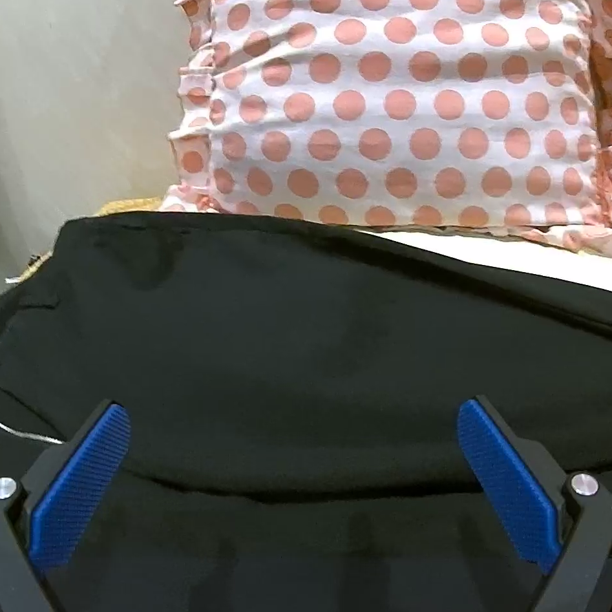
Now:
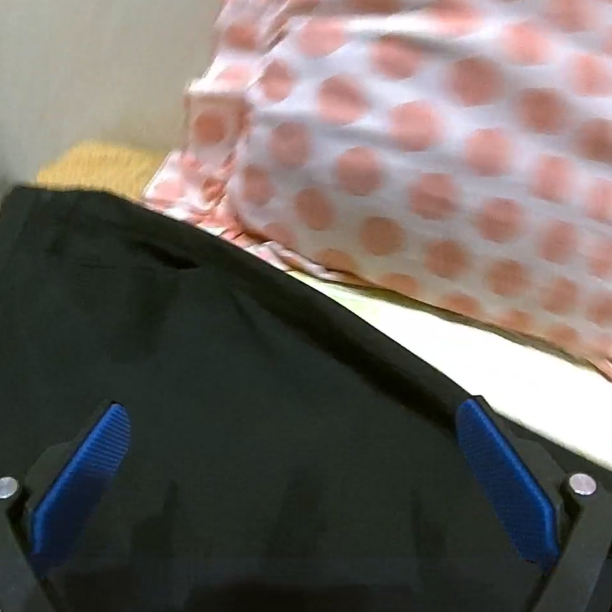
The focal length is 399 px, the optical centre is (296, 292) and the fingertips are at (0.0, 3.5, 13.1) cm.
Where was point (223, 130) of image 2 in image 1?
[202, 159]
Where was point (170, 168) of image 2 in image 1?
[171, 195]
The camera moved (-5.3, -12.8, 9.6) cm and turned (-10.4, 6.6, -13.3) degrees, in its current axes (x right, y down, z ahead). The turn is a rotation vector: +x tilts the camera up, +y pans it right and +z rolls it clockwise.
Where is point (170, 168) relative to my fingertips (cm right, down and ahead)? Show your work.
Match in image 1: (171, 195)
Lens distortion: large, but it has little effect on this depth
Without the rotation = (171, 195) rotated by (10.4, -6.6, 13.3) degrees = (146, 72)
Parallax in y = 72 - 168 = -96 px
Pixels from centre = 72 - 292 = -220 px
Depth = (focal length * move down - pixels from centre * move ahead) / parallax = (399 * (-12.8) - (-220) * 9.6) / (-96) = (-5107.2 - (-2112)) / (-96) = -2995.2 / (-96) = 31.2 cm
Right of the camera ~ -10.5 cm
Down from the camera ~ -10.4 cm
From the fingertips = (right, down, depth) - fingertips = (-10.5, -10.4, 31.2) - (0.0, 3.5, 13.1) = (-10.5, -13.9, 18.1) cm
If I closed now, would that point be between the fingertips? no
